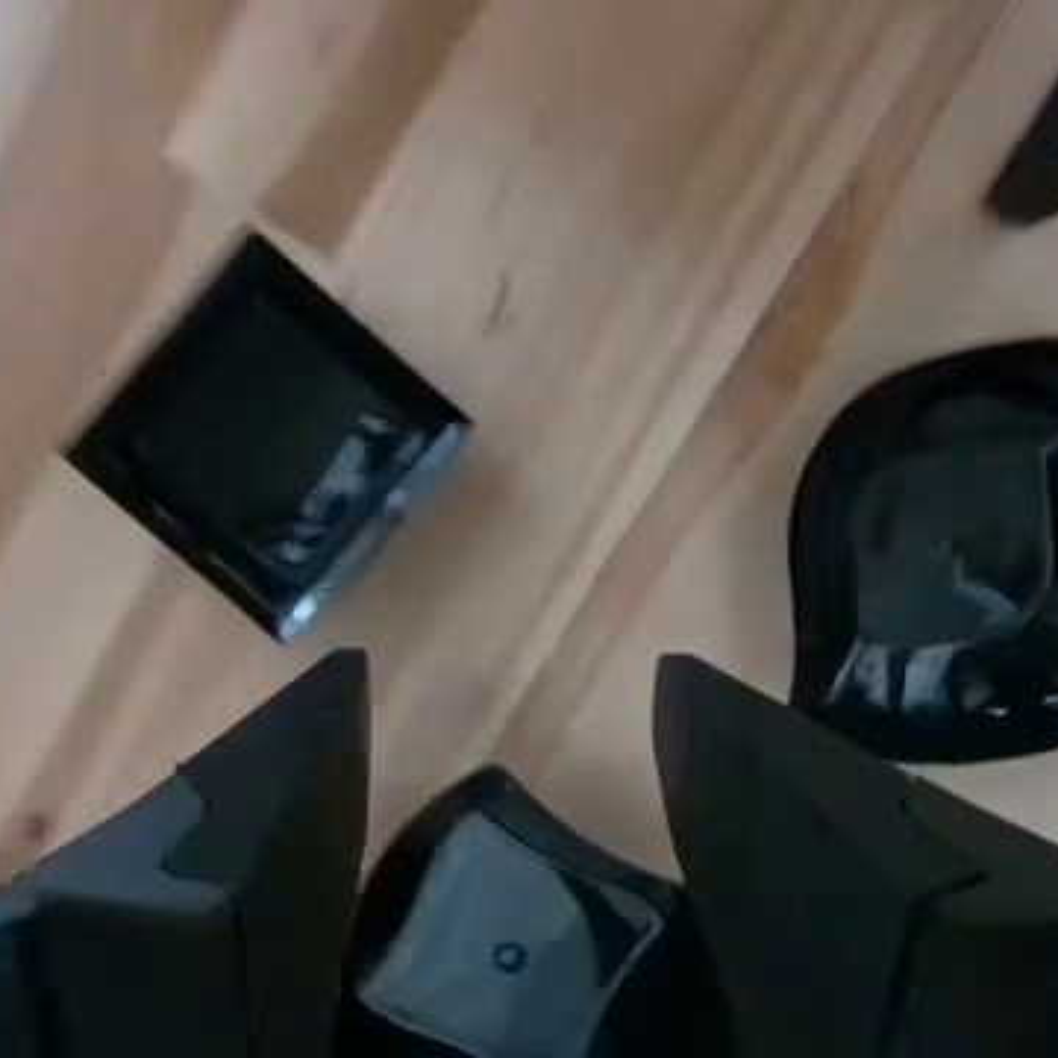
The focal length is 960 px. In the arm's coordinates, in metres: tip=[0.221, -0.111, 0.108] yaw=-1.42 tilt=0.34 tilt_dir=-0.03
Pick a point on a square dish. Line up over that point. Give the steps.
Square dish: at (265, 433)
Spot straight below the gripper: (459, 614)
Offset right in the image ≈ -0.042 m
Offset up in the image ≈ 0.040 m
Image right, in the arm's axes = (cos(yaw), sin(yaw)) = (cos(-1.42), sin(-1.42)) = (0.150, -0.989)
Image up, in the arm's axes = (-sin(yaw), cos(yaw)) = (0.989, 0.150)
Move = offset right × image right + offset up × image up = -0.042 × (0.150, -0.989) + 0.040 × (0.989, 0.150) = (0.033, 0.048) m
Goal = tip + move = (0.221, -0.111) + (0.033, 0.048) = (0.254, -0.063) m
Distance to move = √(0.033² + 0.048²) = 0.058 m
Lined up before moving (within 0.02 m)? 0.058 ≥ 0.02, so no
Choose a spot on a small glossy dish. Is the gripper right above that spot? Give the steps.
Small glossy dish: at (495, 938)
Spot straight below the gripper: (459, 614)
Offset right in the image ≈ 0.005 m
Offset up in the image ≈ -0.065 m
Image right, in the arm's axes = (cos(yaw), sin(yaw)) = (cos(-1.42), sin(-1.42)) = (0.150, -0.989)
Image up, in the arm's axes = (-sin(yaw), cos(yaw)) = (0.989, 0.150)
Move = offset right × image right + offset up × image up = 0.005 × (0.150, -0.989) + (-0.065) × (0.989, 0.150) = (-0.064, -0.015) m
Goal = tip + move = (0.221, -0.111) + (-0.064, -0.015) = (0.157, -0.126) m
Distance to move = √((-0.064)² + (-0.015)²) = 0.066 m
Lined up (within 0.02 m)? 0.066 ≥ 0.02, so no
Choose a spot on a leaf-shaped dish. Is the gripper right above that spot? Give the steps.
Leaf-shaped dish: at (1009, 530)
Spot straight below the gripper: (459, 614)
Offset right in the image ≈ 0.118 m
Offset up in the image ≈ 0.018 m
Image right, in the arm's axes = (cos(yaw), sin(yaw)) = (cos(-1.42), sin(-1.42)) = (0.150, -0.989)
Image up, in the arm's axes = (-sin(yaw), cos(yaw)) = (0.989, 0.150)
Move = offset right × image right + offset up × image up = 0.118 × (0.150, -0.989) + 0.018 × (0.989, 0.150) = (0.036, -0.114) m
Goal = tip + move = (0.221, -0.111) + (0.036, -0.114) = (0.257, -0.225) m
Distance to move = √(0.036² + (-0.114)²) = 0.120 m
Lined up (within 0.02 m)? 0.120 ≥ 0.02, so no
